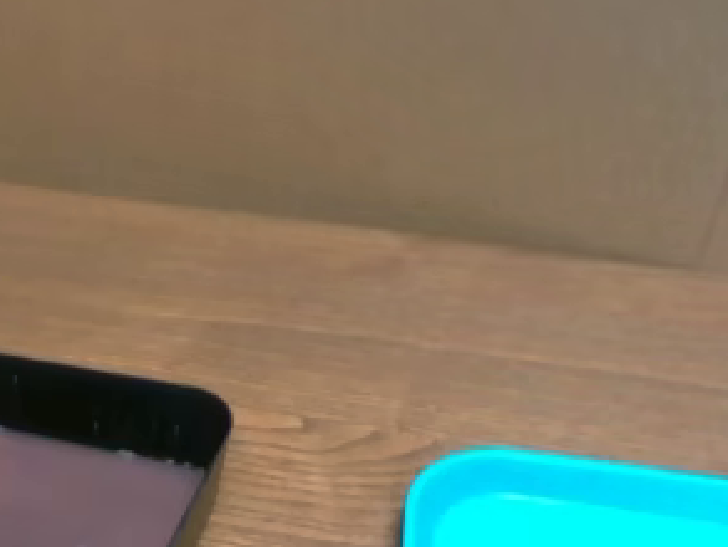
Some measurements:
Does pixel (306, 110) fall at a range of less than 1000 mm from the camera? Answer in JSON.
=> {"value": true}
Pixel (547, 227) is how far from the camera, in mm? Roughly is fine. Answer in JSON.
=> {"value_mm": 617}
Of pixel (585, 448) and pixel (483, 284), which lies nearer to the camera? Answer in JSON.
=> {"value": "pixel (585, 448)"}
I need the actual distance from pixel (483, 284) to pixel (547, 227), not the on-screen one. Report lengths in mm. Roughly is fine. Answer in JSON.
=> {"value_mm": 89}
